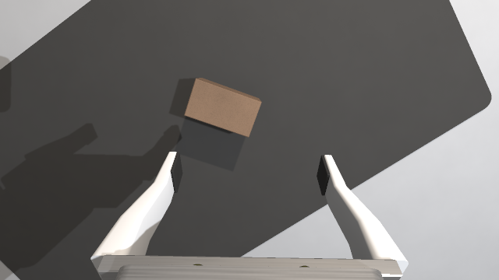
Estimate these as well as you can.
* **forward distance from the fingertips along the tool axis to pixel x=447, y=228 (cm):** 14.7
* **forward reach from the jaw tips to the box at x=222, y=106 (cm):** 15.9
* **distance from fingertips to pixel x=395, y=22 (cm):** 30.4
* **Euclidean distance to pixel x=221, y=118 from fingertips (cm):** 17.1
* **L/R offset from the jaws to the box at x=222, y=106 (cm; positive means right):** -3.0
